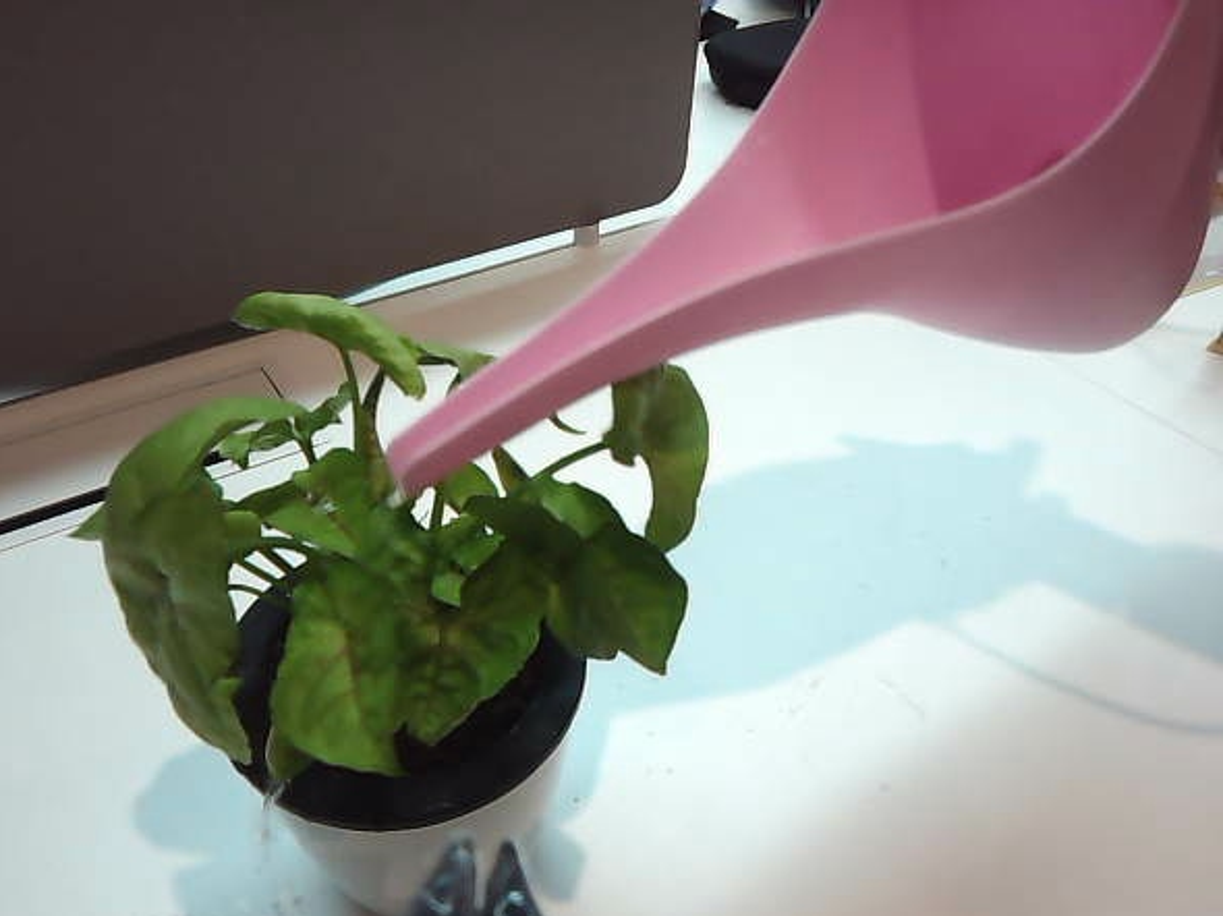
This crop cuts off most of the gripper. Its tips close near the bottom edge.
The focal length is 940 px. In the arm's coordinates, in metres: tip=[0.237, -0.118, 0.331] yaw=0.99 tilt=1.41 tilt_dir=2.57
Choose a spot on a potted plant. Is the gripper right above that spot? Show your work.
Potted plant: pixel (390, 689)
Going straight down, the gripper lands: below the picture
Gap right in the picture ≈ -0.043 m
Gap up in the picture ≈ 0.108 m
Picture right, in the arm's axes = (cos(yaw), sin(yaw)) = (cos(0.99), sin(0.99)) = (0.549, 0.836)
Picture up, in the arm's axes = (-sin(yaw), cos(yaw)) = (-0.836, 0.549)
Move = gap right × picture right + gap up × picture up = -0.043 × (0.549, 0.836) + 0.108 × (-0.836, 0.549) = (-0.114, 0.023) m
Goal = tip + move = (0.237, -0.118) + (-0.114, 0.023) = (0.123, -0.095) m
Length of the move = √((-0.114)² + 0.023²) = 0.116 m
Lined up (within 0.02 m)? 0.116 ≥ 0.02, so no
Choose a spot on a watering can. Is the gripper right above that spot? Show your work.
Watering can: pixel (989, 170)
Going straight down, the gripper lands: below the picture
Gap right in the picture ≈ 0.170 m
Gap up in the picture ≈ 0.332 m
Picture right, in the arm's axes = (cos(yaw), sin(yaw)) = (cos(0.99), sin(0.99)) = (0.549, 0.836)
Picture up, in the arm's axes = (-sin(yaw), cos(yaw)) = (-0.836, 0.549)
Move = gap right × picture right + gap up × picture up = 0.170 × (0.549, 0.836) + 0.332 × (-0.836, 0.549) = (-0.184, 0.324) m
Goal = tip + move = (0.237, -0.118) + (-0.184, 0.324) = (0.053, 0.206) m
Length of the move = √((-0.184)² + 0.324²) = 0.373 m
Lined up (within 0.02 m)? 0.373 ≥ 0.02, so no
